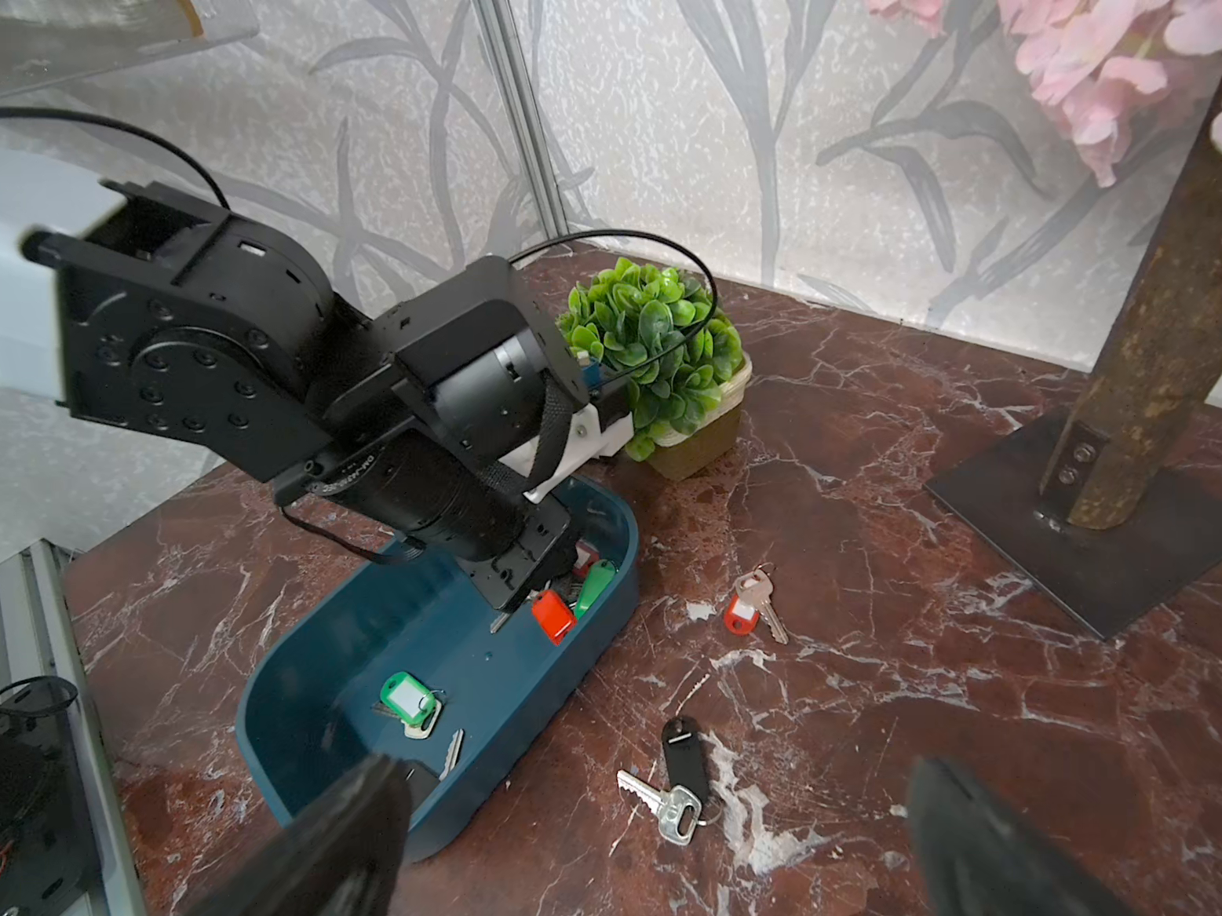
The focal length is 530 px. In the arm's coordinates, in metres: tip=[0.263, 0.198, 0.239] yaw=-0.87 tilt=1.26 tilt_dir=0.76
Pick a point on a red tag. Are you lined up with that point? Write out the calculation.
Red tag: pixel (739, 619)
Spot straight below the gripper: below the image
Offset right in the image ≈ 0.013 m
Offset up in the image ≈ 0.162 m
Image right, in the arm's axes = (cos(yaw), sin(yaw)) = (cos(-0.87), sin(-0.87)) = (0.645, -0.764)
Image up, in the arm's axes = (-sin(yaw), cos(yaw)) = (0.764, 0.645)
Move = offset right · image right + offset up · image up = 0.013 · (0.645, -0.764) + 0.162 · (0.764, 0.645) = (0.132, 0.095) m
New position = tip + move = (0.263, 0.198) + (0.132, 0.095) = (0.395, 0.293) m
Distance to move = √(0.132² + 0.095²) = 0.163 m
Lined up (within 0.02 m)? 0.163 ≥ 0.02, so no
